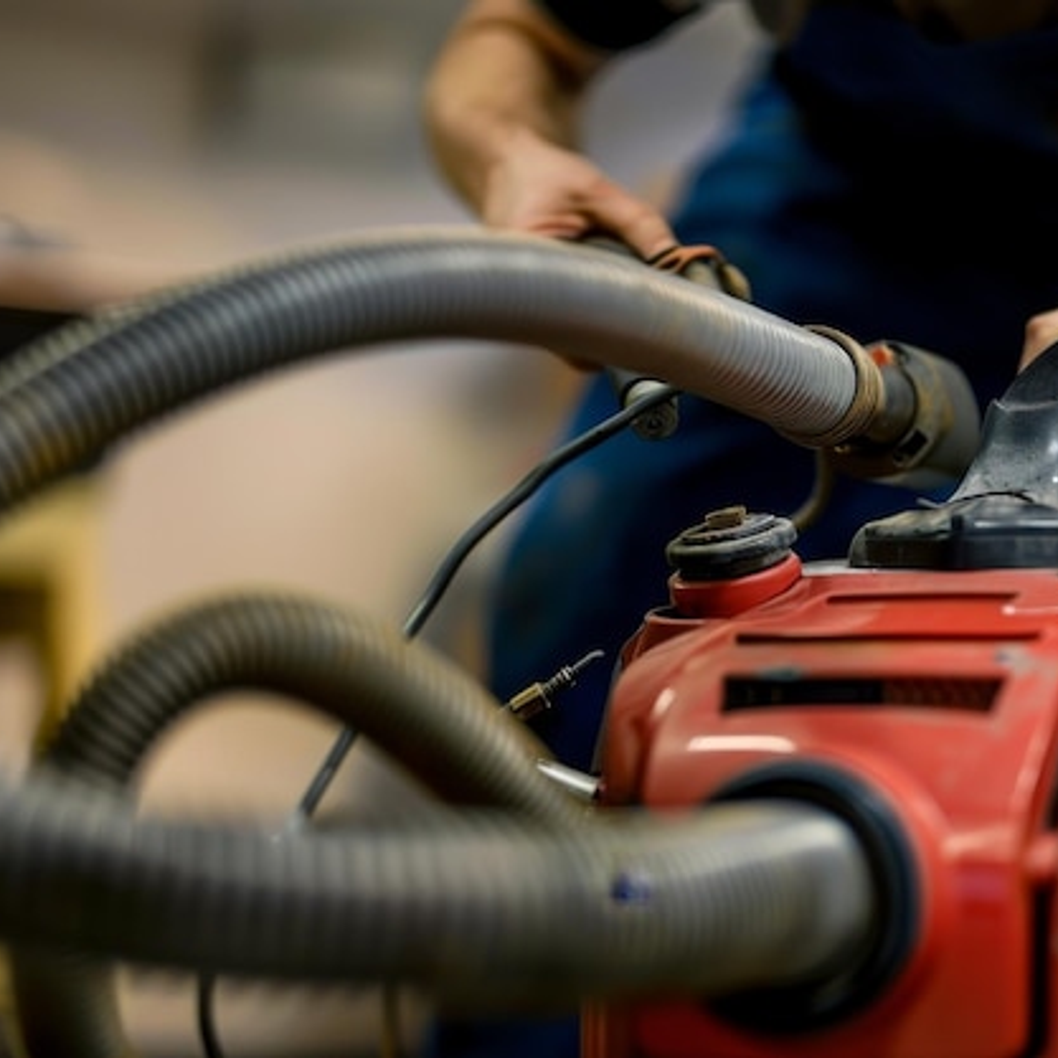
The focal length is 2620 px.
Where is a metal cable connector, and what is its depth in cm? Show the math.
Position in the image: (549, 688)
Endpoints: (511, 714), (602, 650)
Span in pixels = sqrt((602 - 511)^2 + (714 - 650)^2) = 111 px
Physical span ≈ 5.0 cm
Distance = focal length * physical span / span in pixels = 2620 * 5.0 / 111 = 118.0 cm
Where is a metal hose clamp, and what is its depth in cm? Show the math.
Position in the image: (861, 397)
Endpoints: (838, 445), (858, 343)
Span in pixels = sqrt((858 - 838)^2 + (445 - 343)^2) = 104 px
Physical span ≈ 4.6 cm
Distance = focal length * physical span / span in pixels = 2620 * 4.6 / 104 = 115.9 cm
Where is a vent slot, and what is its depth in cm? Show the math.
Position in the image: (861, 691)
Endpoints: (726, 691), (998, 691)
Span in pixels = 998 - 726 = 272 px
Physical span ≈ 10.1 cm
Distance = focal length * physical span / span in pixels = 2620 * 10.1 / 272 = 97.3 cm
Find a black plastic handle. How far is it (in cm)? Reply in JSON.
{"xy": [1031, 475], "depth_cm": 113.6}
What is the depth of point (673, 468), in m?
1.61
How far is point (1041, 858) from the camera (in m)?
0.94
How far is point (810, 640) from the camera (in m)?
1.01
